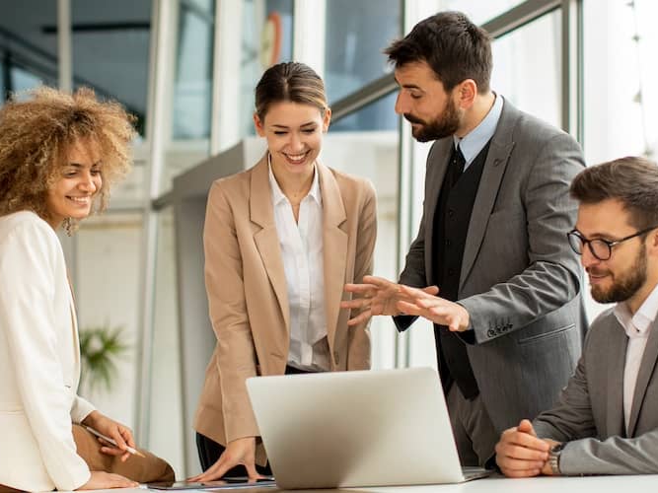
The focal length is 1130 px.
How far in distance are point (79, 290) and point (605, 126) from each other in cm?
771

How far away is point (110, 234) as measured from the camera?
10.8 metres

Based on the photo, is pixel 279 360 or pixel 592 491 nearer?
pixel 592 491

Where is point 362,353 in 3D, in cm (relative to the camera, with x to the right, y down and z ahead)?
(8, 27, 285)

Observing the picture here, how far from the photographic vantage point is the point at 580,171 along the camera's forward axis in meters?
2.55

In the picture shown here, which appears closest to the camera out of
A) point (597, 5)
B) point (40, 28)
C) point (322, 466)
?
point (322, 466)

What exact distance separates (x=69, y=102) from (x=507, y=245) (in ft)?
3.44

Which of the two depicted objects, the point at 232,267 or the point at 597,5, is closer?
the point at 232,267

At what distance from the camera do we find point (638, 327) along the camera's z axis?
88.9 inches

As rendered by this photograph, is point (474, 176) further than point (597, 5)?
No

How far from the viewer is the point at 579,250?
7.79 ft

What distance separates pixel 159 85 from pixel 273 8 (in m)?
2.50

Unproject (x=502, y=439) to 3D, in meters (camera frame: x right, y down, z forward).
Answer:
(0.33, 0.37, 2.18)

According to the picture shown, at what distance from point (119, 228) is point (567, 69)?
24.0 ft

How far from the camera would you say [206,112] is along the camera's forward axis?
8.98m

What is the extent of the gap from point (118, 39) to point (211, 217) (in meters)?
8.62

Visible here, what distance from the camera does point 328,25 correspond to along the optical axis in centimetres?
652

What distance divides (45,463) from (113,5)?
31.5 feet

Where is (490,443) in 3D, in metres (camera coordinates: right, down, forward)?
(0.38, 0.46, 2.63)

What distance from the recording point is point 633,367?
7.42ft

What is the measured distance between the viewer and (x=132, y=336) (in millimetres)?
10641

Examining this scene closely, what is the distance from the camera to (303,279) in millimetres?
2863

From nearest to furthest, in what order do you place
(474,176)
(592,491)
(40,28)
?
(592,491) < (474,176) < (40,28)
